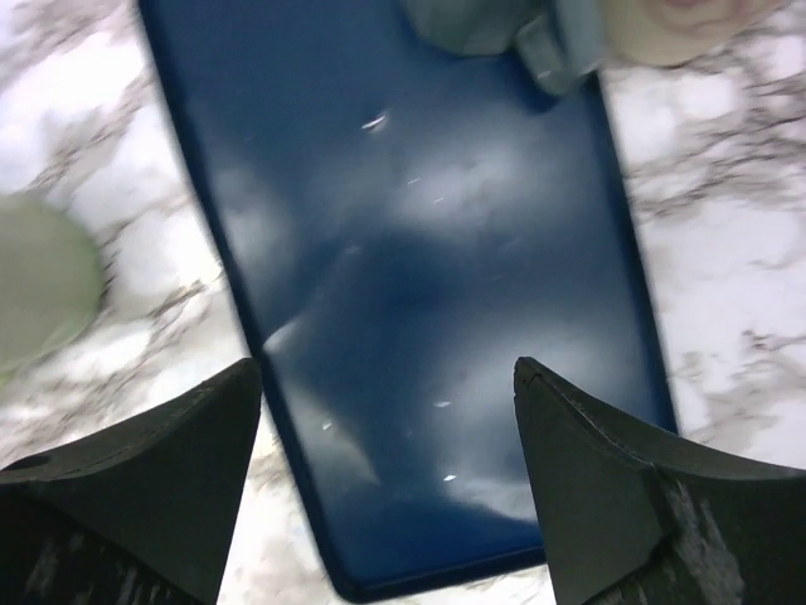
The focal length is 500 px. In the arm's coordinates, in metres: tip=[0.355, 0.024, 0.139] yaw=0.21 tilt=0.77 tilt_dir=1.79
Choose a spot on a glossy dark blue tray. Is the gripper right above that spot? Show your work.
Glossy dark blue tray: pixel (418, 214)
Going straight down, the gripper lands at: (396, 318)
Gap right in the image ≈ 0.013 m
Gap up in the image ≈ 0.056 m
Image right, in the arm's axes = (cos(yaw), sin(yaw)) = (cos(0.21), sin(0.21)) = (0.978, 0.208)
Image up, in the arm's axes = (-sin(yaw), cos(yaw)) = (-0.208, 0.978)
Move = gap right × image right + gap up × image up = 0.013 × (0.978, 0.208) + 0.056 × (-0.208, 0.978) = (0.001, 0.057) m
Target = tip + move = (0.355, 0.024) + (0.001, 0.057) = (0.356, 0.081) m
Length of the move = √(0.001² + 0.057²) = 0.057 m
Lined up (within 0.02 m)? 0.057 ≥ 0.02, so no
